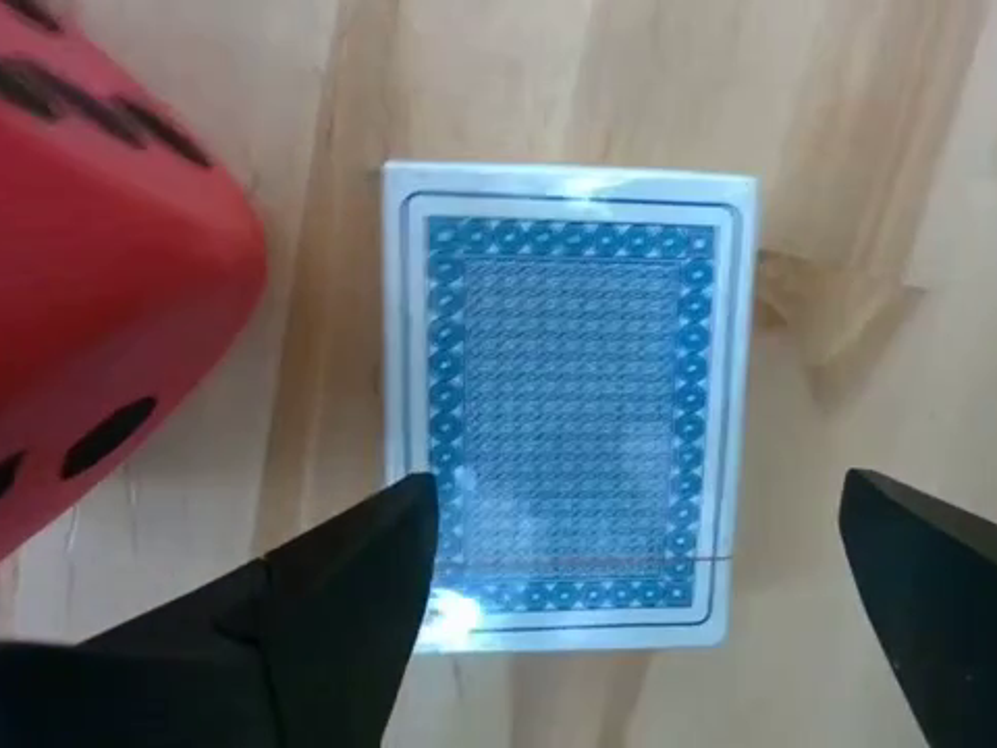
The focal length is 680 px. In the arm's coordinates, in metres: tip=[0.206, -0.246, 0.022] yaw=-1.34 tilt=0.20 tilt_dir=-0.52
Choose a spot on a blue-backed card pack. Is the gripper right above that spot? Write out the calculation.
Blue-backed card pack: pixel (570, 395)
Going straight down, the gripper lands at: (625, 461)
Error right in the image ~ -0.011 m
Error up in the image ~ 0.013 m
Image right, in the arm's axes = (cos(yaw), sin(yaw)) = (cos(-1.34), sin(-1.34)) = (0.229, -0.973)
Image up, in the arm's axes = (-sin(yaw), cos(yaw)) = (0.973, 0.229)
Move = error right * image right + error up * image up = -0.011 * (0.229, -0.973) + 0.013 * (0.973, 0.229) = (0.010, 0.014) m
Goal = tip + move = (0.206, -0.246) + (0.010, 0.014) = (0.216, -0.232) m
Length of the move = sqrt(0.010**2 + 0.014**2) = 0.017 m
Lined up (within 0.02 m)? 0.017 < 0.02, so yes
